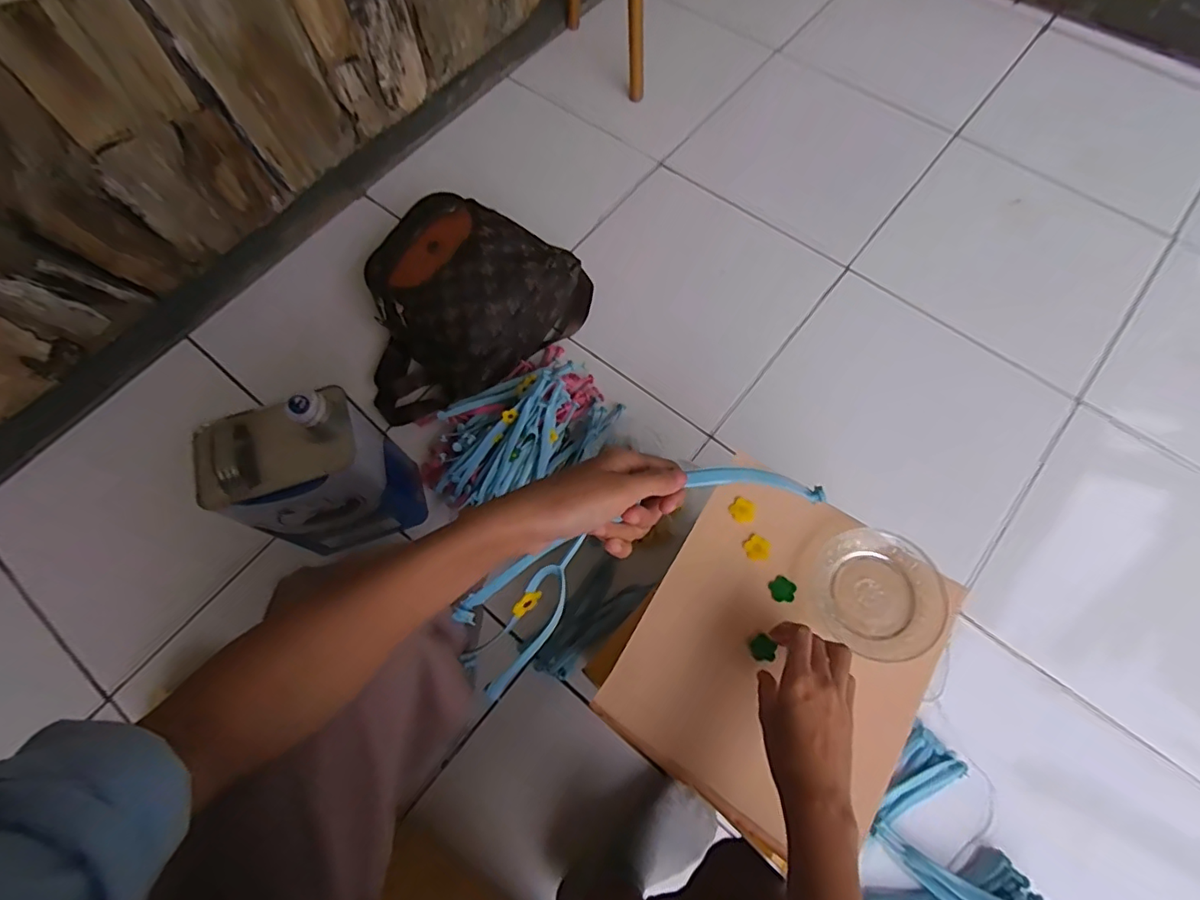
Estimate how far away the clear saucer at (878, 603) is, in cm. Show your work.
Opposite edges: (806, 599), (949, 599)
Actual size ~ 13.0 cm
Size in pixels = 949 - 806 = 143 px
Focal length ~ 560 px
Depth = focal length * actual size / size in pixels = 560 * 13.0 / 143 = 50.9 cm
